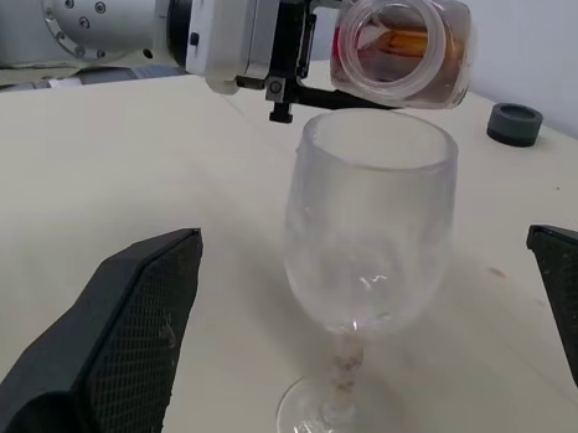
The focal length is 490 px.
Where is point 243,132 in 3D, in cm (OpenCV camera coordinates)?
(-5.4, -10.3, 59.6)

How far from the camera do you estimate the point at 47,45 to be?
268 millimetres

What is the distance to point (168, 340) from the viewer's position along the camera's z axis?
83 mm

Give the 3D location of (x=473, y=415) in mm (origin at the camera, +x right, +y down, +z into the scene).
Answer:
(108, 116, 283)

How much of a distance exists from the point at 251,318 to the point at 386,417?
110mm

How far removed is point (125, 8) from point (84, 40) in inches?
1.18

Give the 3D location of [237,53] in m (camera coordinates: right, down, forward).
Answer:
(-0.023, -0.073, 0.218)

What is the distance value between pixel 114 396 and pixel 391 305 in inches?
6.59

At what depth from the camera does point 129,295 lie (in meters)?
0.071

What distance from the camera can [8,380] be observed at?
0.061 meters

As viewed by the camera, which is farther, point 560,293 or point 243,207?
point 243,207

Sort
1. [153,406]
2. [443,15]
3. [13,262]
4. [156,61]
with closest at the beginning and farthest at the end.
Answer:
[153,406], [443,15], [156,61], [13,262]

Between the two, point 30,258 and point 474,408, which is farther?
point 30,258

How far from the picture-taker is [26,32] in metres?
0.265

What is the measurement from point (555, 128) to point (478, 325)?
1.531ft

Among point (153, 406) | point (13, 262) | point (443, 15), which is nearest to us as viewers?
point (153, 406)

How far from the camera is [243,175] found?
506 millimetres

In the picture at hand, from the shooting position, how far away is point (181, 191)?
1.541 ft

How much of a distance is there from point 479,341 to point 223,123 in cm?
40.8

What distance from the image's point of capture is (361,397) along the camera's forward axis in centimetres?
29.0

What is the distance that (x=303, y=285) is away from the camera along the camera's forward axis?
0.224m

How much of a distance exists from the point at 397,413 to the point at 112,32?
0.265m

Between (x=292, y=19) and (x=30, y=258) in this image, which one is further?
(x=30, y=258)
